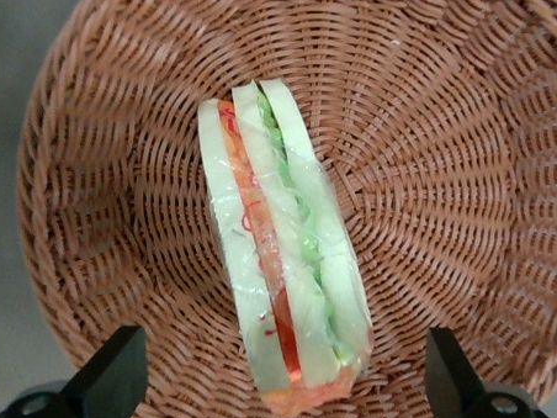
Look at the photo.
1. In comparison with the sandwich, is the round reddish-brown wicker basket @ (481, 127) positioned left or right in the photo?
right
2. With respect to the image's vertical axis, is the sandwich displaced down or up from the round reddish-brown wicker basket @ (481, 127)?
down
